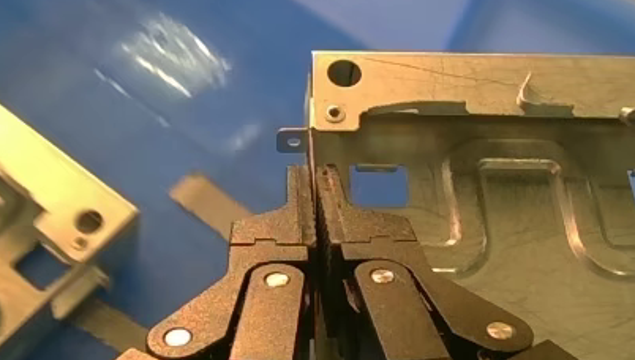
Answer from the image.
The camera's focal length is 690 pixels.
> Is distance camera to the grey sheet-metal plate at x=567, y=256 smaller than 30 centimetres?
Yes
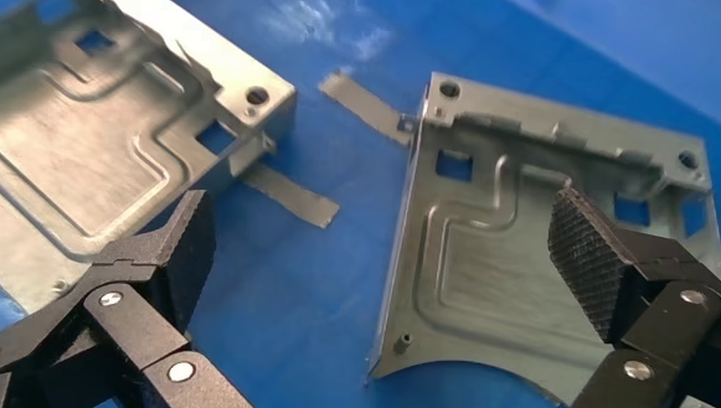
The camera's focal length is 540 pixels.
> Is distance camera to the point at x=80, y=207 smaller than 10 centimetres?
No
